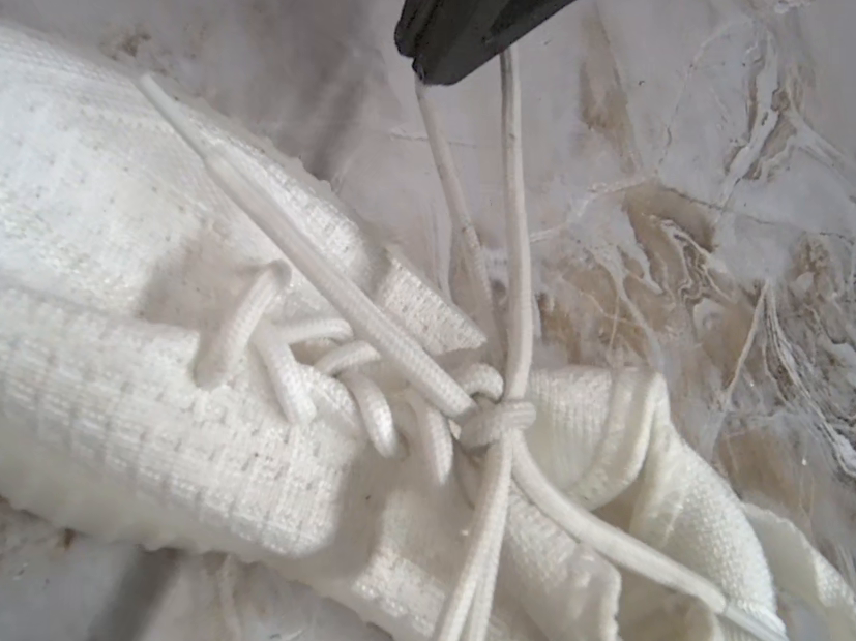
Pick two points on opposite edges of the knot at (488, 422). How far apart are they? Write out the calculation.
Actual size ≈ 1.3 cm
Opposite edges: (460, 435), (532, 404)
Apparent size = sqrt((532 - 460)^2 + (435 - 404)^2) = 78 px
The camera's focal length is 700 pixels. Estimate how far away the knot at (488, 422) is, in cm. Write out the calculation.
Depth = focal length * actual size / apparent size = 700 * 1.3 / 78 = 11.7 cm
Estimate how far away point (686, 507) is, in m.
0.125
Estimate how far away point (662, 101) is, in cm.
27.0
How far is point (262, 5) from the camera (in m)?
0.197
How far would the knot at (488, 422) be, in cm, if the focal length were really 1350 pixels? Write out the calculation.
Depth = focal length * actual size / apparent size = 1350 * 1.3 / 78 = 22.5 cm
